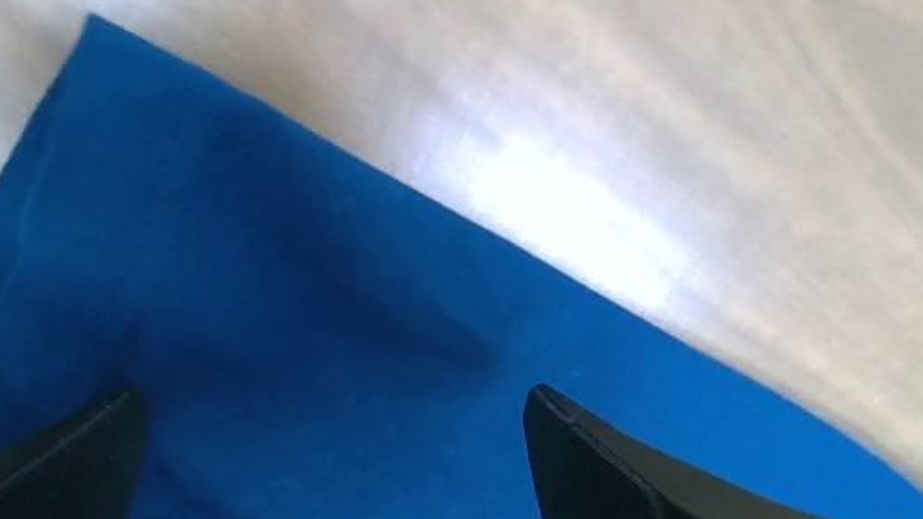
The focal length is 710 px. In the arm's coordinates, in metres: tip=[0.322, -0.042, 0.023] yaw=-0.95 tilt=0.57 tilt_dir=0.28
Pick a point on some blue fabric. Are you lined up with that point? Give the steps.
Blue fabric: pixel (338, 348)
Spot straight below the gripper: (322, 382)
Error right in the image ≈ 0.003 m
Error up in the image ≈ 0.008 m
Image right, in the arm's axes = (cos(yaw), sin(yaw)) = (cos(-0.95), sin(-0.95)) = (0.582, -0.813)
Image up, in the arm's axes = (-sin(yaw), cos(yaw)) = (0.813, 0.582)
Move = error right · image right + error up · image up = 0.003 · (0.582, -0.813) + 0.008 · (0.813, 0.582) = (0.008, 0.002) m
New position = tip + move = (0.322, -0.042) + (0.008, 0.002) = (0.330, -0.040) m
Distance to move = √(0.008² + 0.002²) = 0.008 m
Lined up (within 0.02 m)? 0.008 < 0.02, so yes
